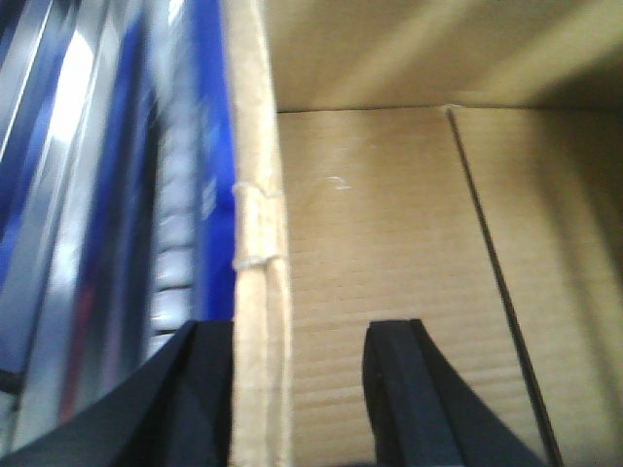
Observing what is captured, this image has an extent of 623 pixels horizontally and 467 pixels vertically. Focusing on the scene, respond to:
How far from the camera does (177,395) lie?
8.5cm

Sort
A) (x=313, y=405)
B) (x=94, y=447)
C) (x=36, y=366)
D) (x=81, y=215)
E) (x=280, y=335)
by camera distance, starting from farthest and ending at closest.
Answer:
(x=81, y=215) → (x=36, y=366) → (x=313, y=405) → (x=280, y=335) → (x=94, y=447)

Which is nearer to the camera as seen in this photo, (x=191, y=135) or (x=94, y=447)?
(x=94, y=447)

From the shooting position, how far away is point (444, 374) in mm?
88

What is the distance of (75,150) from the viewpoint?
0.441 m

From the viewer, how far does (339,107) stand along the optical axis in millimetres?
341

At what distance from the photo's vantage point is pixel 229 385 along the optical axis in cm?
8.9

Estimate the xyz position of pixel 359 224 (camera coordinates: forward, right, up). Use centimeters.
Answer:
(31.4, 3.9, -0.7)

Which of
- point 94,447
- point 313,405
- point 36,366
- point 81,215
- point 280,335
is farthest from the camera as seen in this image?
point 81,215

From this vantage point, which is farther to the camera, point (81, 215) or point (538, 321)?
point (81, 215)

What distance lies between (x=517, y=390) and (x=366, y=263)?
0.375ft

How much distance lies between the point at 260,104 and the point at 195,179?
0.287 meters

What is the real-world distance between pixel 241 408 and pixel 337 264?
220 mm

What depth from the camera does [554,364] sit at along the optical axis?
0.964ft

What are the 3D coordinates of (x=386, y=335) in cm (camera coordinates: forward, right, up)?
(9.9, 1.8, -2.5)

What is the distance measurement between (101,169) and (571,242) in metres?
0.380

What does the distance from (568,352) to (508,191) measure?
110 mm

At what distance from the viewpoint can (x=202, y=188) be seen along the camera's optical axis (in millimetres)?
375

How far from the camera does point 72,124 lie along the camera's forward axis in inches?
18.13

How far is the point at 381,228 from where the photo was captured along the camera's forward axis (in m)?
0.314

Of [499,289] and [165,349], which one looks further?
[499,289]

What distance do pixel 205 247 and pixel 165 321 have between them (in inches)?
2.49

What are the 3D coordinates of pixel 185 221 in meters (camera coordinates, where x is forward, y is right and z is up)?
(0.386, -0.092, -0.007)
